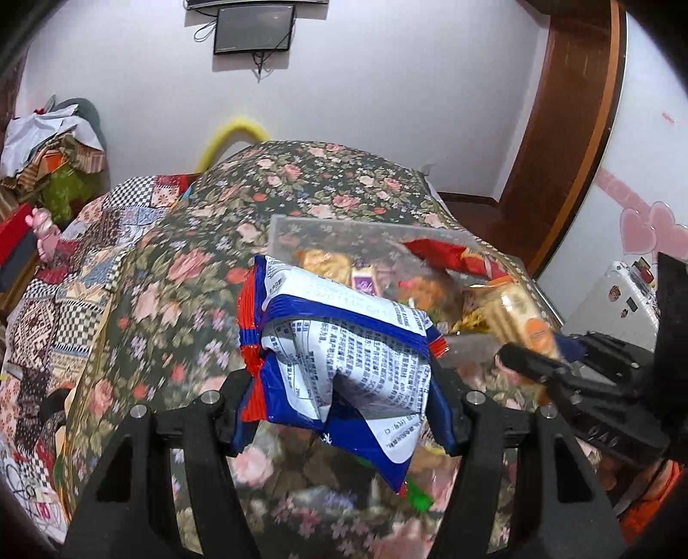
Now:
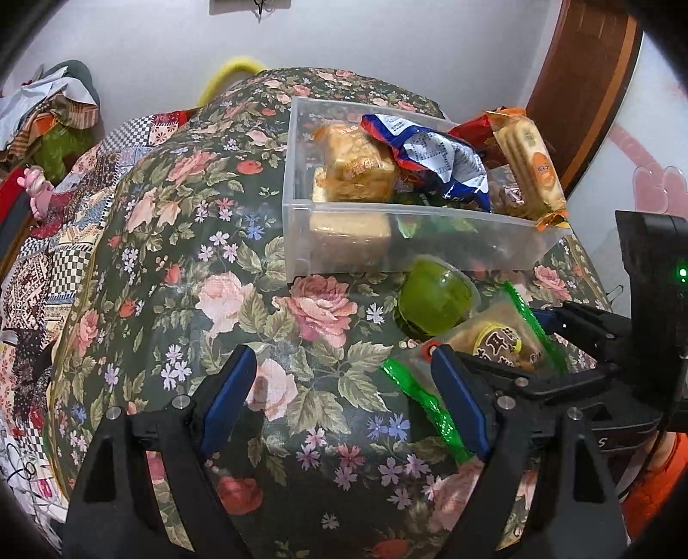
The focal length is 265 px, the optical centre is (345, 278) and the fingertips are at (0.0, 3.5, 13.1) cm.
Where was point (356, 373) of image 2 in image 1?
[317, 460]
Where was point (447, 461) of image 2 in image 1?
[385, 525]
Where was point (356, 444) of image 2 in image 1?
[315, 508]
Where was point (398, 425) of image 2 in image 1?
[347, 498]
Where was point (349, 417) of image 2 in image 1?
[311, 490]
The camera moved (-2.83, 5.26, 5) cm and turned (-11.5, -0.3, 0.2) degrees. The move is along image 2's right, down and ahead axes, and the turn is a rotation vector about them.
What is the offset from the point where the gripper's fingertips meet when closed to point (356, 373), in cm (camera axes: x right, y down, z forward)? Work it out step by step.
Same point in image 1: (317, 460)
Lens distortion: too large to triangulate
Depth by eye ~ 15.7 cm
Right of the camera ~ 0.7 cm
Down from the camera ~ 5.9 cm
Offset = (right, down, depth) - fingertips = (0.7, 5.9, 15.7) - (0.0, 3.5, 13.1) = (0.7, 2.4, 2.6) cm
If I closed now, would that point be between the fingertips? no
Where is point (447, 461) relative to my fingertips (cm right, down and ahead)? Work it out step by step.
Same point in image 1: (385, 525)
Lens distortion: too large to triangulate
Depth by eye ~ 12.1 cm
Right of the camera ~ 6.1 cm
Down from the camera ~ 10.9 cm
Offset = (right, down, depth) - fingertips = (6.1, 10.9, 12.1) - (0.0, 3.5, 13.1) = (6.1, 7.4, -1.0) cm
If I closed now, would that point be between the fingertips? no
